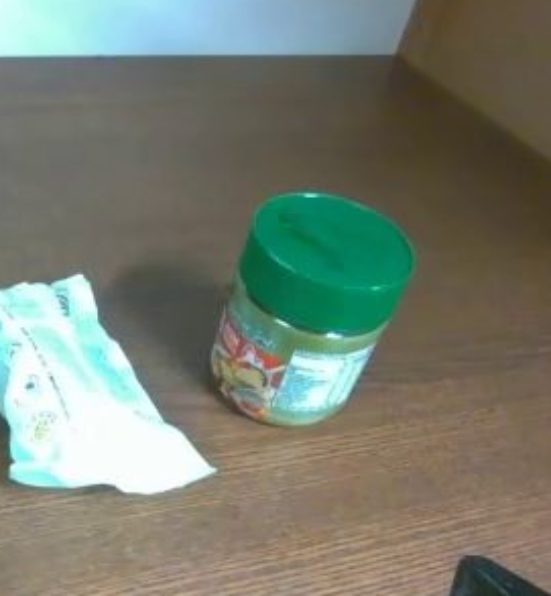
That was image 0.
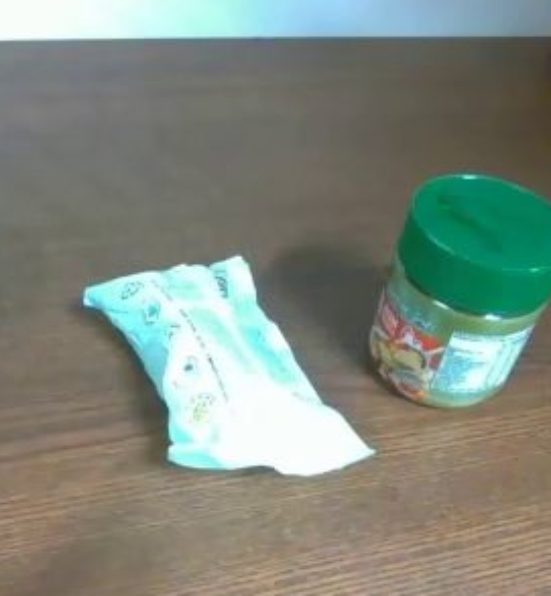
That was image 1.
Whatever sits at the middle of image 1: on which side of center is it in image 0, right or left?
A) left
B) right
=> A
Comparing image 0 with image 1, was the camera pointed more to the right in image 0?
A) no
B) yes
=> B
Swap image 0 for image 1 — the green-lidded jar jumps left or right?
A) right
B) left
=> A
